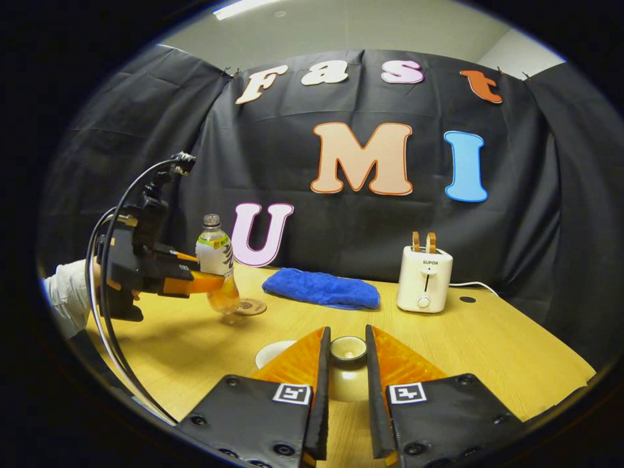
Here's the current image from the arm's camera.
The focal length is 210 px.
The distance from the camera to pixel column 431, row 249 is 50.4 centimeters.
The distance from the camera to pixel column 305, row 117 is 85.9 centimeters.
The distance from the camera to pixel column 306, row 292 is 56.6 centimeters.
The distance from the camera to pixel column 392, row 175 is 71.3 centimeters.
The distance from the camera to pixel column 428, row 206 is 66.5 centimeters.
The distance from the camera to pixel column 246, row 129 is 103.0 centimeters.
The estimated distance from pixel column 431, row 249 to pixel column 428, row 206 is 25.0 centimeters.
